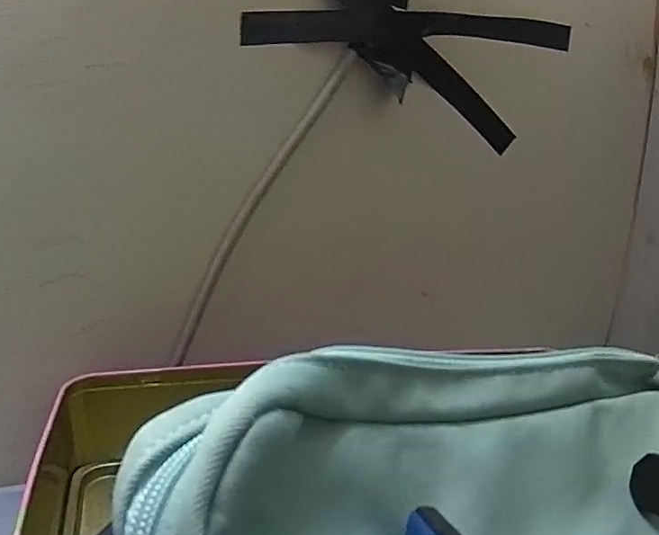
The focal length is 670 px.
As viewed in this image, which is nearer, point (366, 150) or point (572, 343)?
point (366, 150)

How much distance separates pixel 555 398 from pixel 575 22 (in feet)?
1.087

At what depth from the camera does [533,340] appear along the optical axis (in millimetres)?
498

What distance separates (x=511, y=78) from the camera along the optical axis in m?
0.414

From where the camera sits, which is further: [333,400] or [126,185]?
[126,185]

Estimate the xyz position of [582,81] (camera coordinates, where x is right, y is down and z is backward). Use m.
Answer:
(0.179, -0.137, -0.442)

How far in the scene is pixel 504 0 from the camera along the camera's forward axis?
0.394 m

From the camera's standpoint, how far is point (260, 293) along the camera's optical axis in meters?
0.382

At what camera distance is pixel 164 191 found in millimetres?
339

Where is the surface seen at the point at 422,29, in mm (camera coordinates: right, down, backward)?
(55, -140, -371)

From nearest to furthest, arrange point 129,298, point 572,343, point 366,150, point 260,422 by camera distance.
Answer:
point 260,422 < point 129,298 < point 366,150 < point 572,343

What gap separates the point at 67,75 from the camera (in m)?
0.298

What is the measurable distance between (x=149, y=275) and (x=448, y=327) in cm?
20.9

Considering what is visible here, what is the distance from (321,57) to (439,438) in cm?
24.8

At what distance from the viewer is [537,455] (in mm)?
183

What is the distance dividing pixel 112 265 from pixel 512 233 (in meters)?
0.268

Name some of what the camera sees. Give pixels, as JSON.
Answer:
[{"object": "taped cable", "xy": [274, 168]}, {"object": "mint green zip pouch", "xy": [382, 510]}]

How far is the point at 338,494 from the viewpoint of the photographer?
13.9 cm
